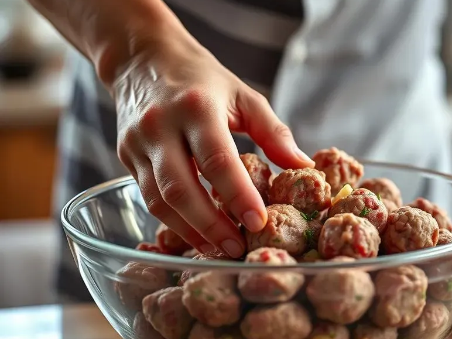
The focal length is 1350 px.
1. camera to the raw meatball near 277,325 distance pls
around 75.9 cm
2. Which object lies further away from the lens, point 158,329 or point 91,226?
point 91,226
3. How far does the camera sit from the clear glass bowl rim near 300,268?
around 74.8 cm
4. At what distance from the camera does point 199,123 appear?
around 81.9 cm
